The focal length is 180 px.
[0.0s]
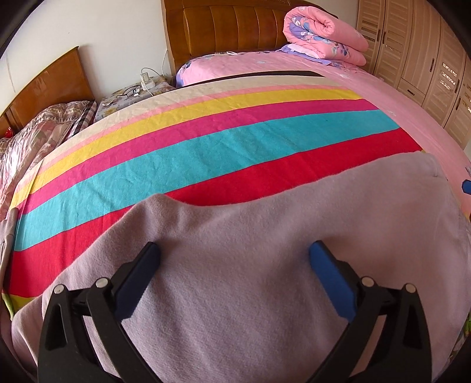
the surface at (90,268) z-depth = 8.3 centimetres
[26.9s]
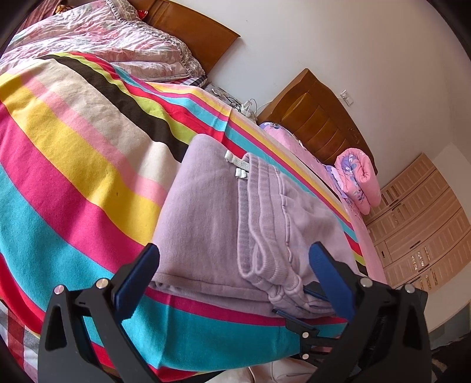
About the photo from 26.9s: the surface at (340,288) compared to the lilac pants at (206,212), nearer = the surface at (340,288)
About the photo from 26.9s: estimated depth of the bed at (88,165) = 13.1 centimetres
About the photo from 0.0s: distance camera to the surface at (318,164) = 16.3 centimetres
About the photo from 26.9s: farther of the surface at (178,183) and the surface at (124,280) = the surface at (178,183)
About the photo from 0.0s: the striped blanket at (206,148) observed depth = 17.7 centimetres
